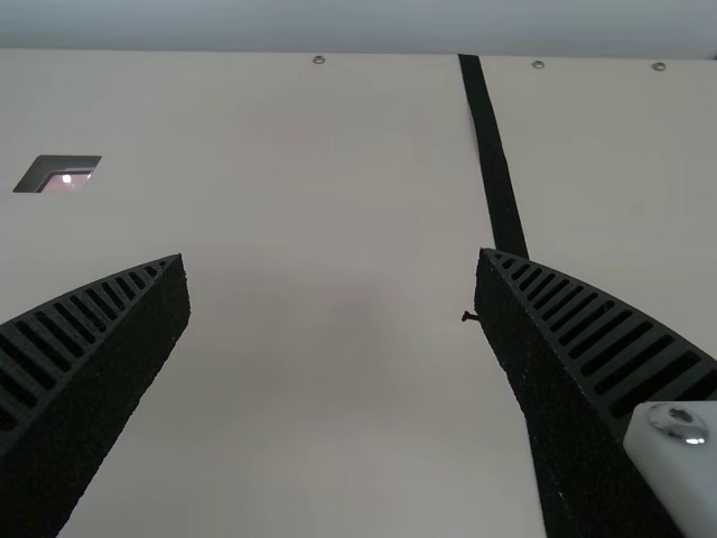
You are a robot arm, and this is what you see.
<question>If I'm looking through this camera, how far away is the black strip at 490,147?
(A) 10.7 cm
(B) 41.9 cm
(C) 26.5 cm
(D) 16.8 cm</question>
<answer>(B)</answer>
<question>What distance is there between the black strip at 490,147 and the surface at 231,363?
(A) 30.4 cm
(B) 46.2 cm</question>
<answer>(A)</answer>
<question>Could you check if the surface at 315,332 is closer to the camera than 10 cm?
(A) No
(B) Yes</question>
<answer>(A)</answer>
